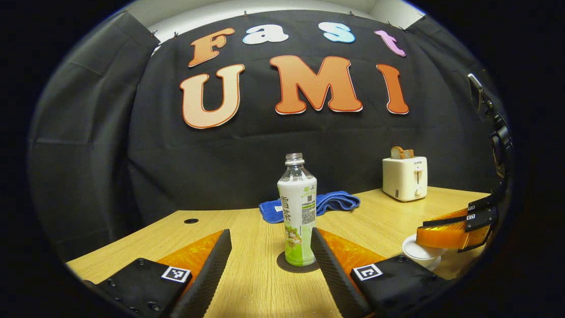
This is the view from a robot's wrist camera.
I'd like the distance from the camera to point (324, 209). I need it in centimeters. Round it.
50 cm.
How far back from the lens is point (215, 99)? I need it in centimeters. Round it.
About 59 cm.
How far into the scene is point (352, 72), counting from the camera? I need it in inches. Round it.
Looks like 24 in.
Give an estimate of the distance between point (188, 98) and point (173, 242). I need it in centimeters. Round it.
I get 64 cm.
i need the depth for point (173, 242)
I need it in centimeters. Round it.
Close to 32 cm.
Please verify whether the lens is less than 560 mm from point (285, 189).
yes
